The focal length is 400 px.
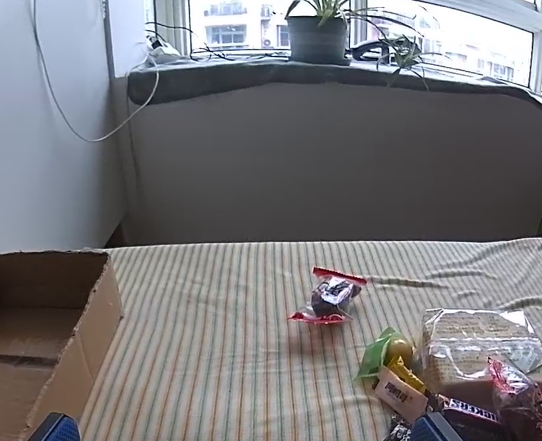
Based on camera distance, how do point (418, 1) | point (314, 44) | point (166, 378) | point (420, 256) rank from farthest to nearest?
point (418, 1)
point (314, 44)
point (420, 256)
point (166, 378)

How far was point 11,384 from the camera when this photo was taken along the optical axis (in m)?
0.249

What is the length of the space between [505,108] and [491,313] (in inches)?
28.29

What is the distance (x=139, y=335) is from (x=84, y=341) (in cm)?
7.4

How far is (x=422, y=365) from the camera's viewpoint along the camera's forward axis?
261 mm

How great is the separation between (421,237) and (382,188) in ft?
0.549

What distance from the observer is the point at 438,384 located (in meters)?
0.239

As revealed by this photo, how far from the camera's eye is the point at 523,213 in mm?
910

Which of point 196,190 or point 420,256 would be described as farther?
point 196,190

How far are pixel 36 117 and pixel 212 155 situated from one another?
0.402 meters

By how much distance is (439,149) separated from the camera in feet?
2.722

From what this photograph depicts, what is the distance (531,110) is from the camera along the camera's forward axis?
79.3 centimetres

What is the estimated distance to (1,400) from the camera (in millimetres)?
232

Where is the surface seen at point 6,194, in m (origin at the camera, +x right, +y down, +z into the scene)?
(-0.319, -0.047, 0.406)

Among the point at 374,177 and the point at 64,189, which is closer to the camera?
the point at 64,189

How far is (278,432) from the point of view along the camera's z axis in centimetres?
23.1

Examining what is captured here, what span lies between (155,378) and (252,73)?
0.647 meters

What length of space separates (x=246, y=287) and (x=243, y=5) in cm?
134.8

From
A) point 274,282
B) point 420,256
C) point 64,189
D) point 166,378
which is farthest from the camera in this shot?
point 64,189

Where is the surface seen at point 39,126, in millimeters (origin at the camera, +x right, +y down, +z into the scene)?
(-320, -149, 483)

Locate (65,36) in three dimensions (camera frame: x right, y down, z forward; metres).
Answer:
(-0.322, -0.321, 0.540)

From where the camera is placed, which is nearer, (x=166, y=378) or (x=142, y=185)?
(x=166, y=378)

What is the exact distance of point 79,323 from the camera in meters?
0.238
